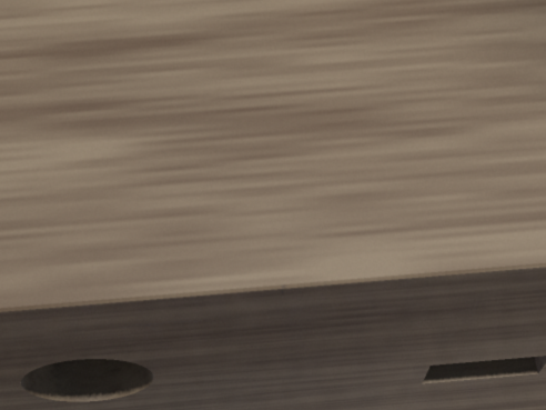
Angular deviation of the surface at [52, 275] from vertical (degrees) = 90 deg
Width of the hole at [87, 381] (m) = 0.03 metres
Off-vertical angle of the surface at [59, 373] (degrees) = 56 deg
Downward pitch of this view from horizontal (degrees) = 63 deg
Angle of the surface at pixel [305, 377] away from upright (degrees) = 0 deg
